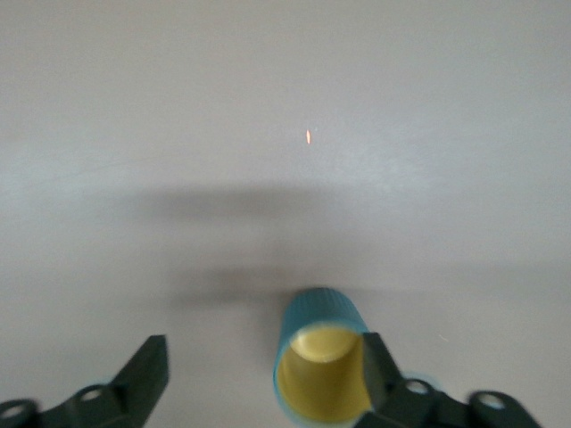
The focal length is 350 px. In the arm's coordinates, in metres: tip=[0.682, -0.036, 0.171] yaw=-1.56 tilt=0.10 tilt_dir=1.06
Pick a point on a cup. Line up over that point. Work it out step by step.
Cup: pixel (334, 347)
Spot straight below the gripper: (289, 265)
Gap right in the picture ≈ 0.041 m
Gap up in the picture ≈ -0.079 m
Picture right, in the arm's axes = (cos(yaw), sin(yaw)) = (cos(-1.56), sin(-1.56)) = (0.011, -1.000)
Picture up, in the arm's axes = (-sin(yaw), cos(yaw)) = (1.000, 0.011)
Move = gap right × picture right + gap up × picture up = 0.041 × (0.011, -1.000) + (-0.079) × (1.000, 0.011) = (-0.079, -0.042) m
Target = tip + move = (0.682, -0.036) + (-0.079, -0.042) = (0.603, -0.078) m
Distance to move = √((-0.079)² + (-0.042)²) = 0.089 m
Lined up before moving (within 0.02 m)? 0.089 ≥ 0.02, so no
